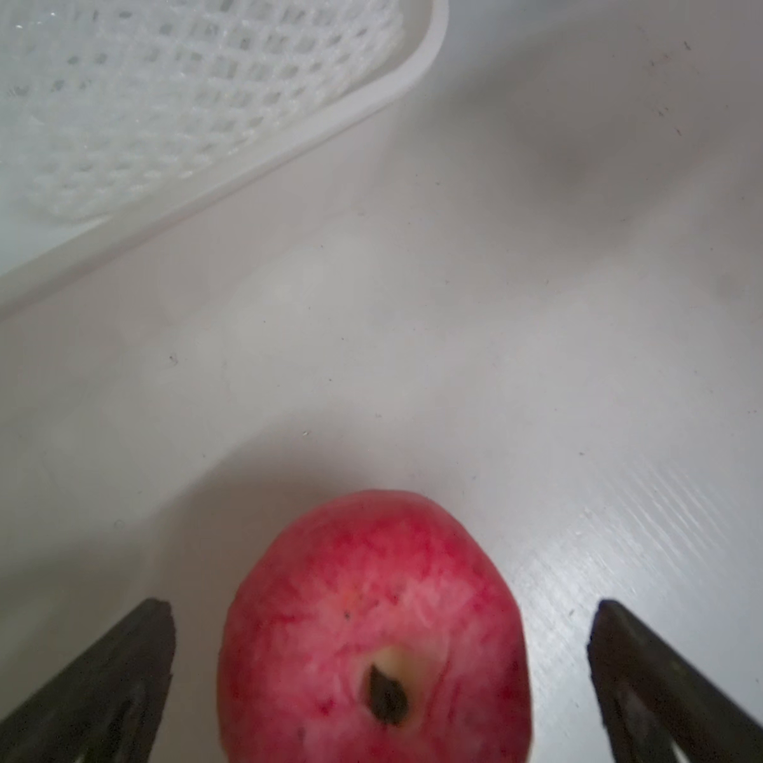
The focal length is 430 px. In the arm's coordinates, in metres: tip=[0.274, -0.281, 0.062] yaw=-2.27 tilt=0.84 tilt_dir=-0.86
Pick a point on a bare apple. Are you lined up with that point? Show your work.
Bare apple: at (369, 659)
Where the gripper would land, going straight down: (383, 619)
Offset right in the picture ~ -0.005 m
Offset up in the picture ~ -0.005 m
Picture right, in the arm's axes = (cos(yaw), sin(yaw)) = (cos(-2.27), sin(-2.27)) = (-0.644, -0.765)
Picture up, in the arm's axes = (-sin(yaw), cos(yaw)) = (0.765, -0.644)
Move = offset right * picture right + offset up * picture up = -0.005 * (-0.644, -0.765) + (-0.005) * (0.765, -0.644) = (-0.001, 0.007) m
Target = tip + move = (0.274, -0.281) + (-0.001, 0.007) = (0.273, -0.274) m
Length of the move = sqrt((-0.001)**2 + 0.007**2) = 0.007 m
Lined up (within 0.02 m)? 0.007 < 0.02, so yes
